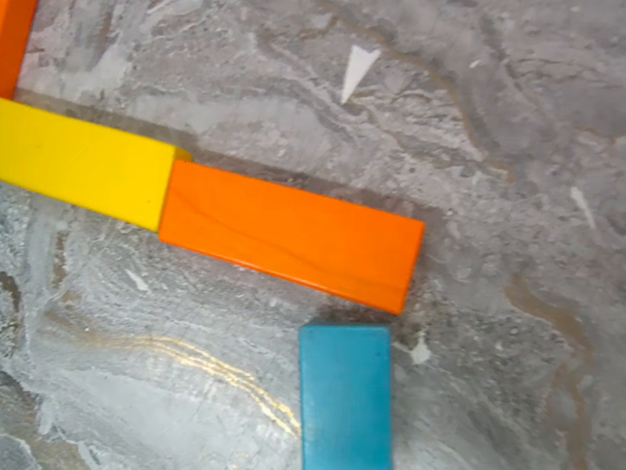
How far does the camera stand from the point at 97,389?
7.12 inches

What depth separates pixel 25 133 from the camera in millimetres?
177

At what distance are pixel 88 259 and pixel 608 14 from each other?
200 millimetres

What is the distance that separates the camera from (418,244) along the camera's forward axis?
14.6 cm

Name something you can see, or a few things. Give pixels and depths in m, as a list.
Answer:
- teal leg block (348, 469): 0.144 m

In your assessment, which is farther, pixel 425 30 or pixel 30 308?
pixel 30 308

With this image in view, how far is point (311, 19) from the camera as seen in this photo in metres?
0.173

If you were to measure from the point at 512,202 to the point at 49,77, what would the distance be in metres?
0.189

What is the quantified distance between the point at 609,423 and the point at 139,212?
0.557 ft

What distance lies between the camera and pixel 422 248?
0.160 meters

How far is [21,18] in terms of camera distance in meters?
0.191

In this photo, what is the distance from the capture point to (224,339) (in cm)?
17.2

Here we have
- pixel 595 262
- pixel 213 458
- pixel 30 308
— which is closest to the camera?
pixel 595 262

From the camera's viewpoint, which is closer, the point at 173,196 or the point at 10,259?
the point at 173,196

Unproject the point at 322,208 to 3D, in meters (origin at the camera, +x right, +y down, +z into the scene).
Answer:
(0.002, -0.007, 0.153)

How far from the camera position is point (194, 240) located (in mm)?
161

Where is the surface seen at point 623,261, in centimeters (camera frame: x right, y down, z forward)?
(9.5, 0.8, 14.7)

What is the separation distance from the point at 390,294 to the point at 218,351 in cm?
7.1
